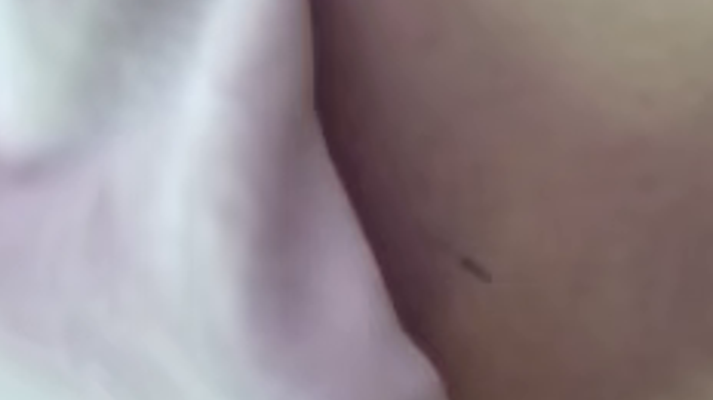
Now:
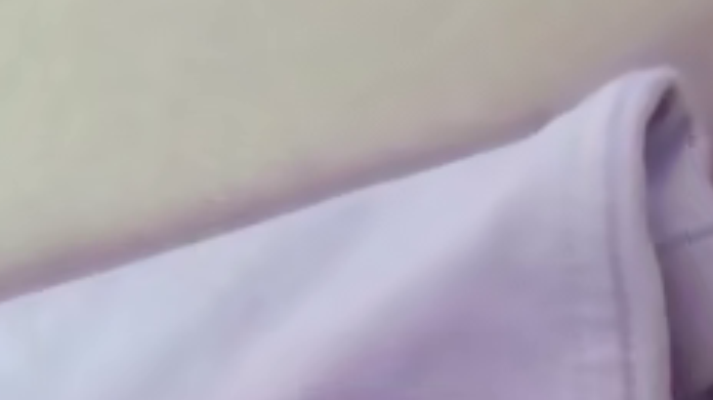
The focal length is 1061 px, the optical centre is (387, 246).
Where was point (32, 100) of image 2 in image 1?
out of view
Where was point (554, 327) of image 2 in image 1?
out of view
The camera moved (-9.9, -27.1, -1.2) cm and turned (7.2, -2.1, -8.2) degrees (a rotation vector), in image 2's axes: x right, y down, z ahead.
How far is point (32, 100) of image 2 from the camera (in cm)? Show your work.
Same point in image 1: out of view, so can't triangulate
Depth: about 21.5 cm
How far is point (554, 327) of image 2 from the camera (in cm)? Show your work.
Same point in image 1: out of view, so can't triangulate
Depth: about 15.0 cm
